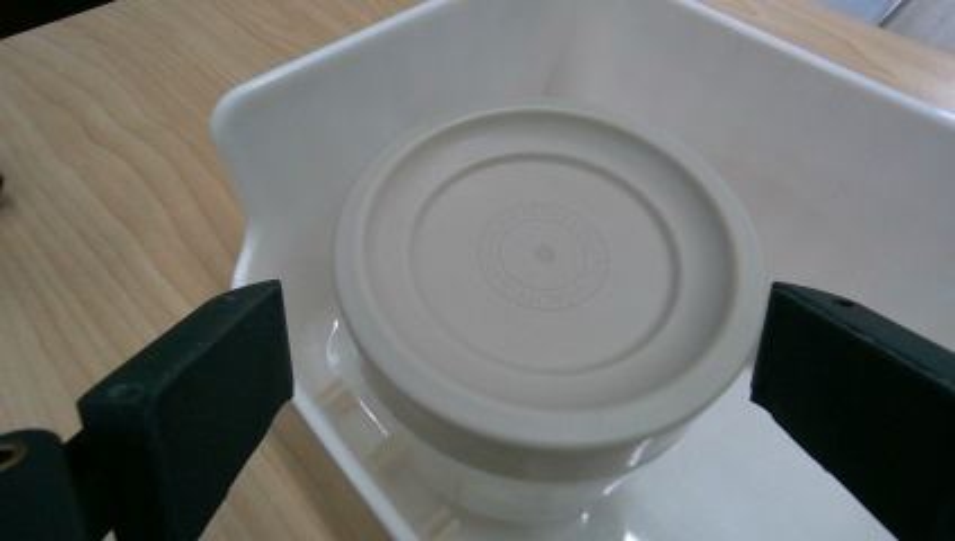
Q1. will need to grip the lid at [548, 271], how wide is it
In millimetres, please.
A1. ~75 mm

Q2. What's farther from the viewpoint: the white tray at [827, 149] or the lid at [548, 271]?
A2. the white tray

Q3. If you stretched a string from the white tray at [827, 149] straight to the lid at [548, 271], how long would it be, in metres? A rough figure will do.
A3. ~0.09 m

